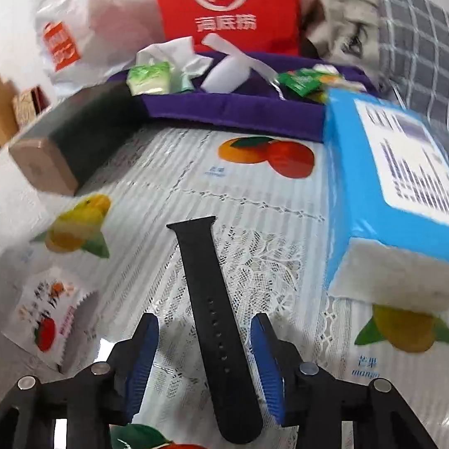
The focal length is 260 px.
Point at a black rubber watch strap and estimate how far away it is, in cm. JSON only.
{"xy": [237, 411], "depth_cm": 10.3}
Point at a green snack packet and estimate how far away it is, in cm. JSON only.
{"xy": [145, 79], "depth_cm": 25.5}
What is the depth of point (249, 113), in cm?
20.2
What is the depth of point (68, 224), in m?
0.186
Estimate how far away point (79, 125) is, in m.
0.179
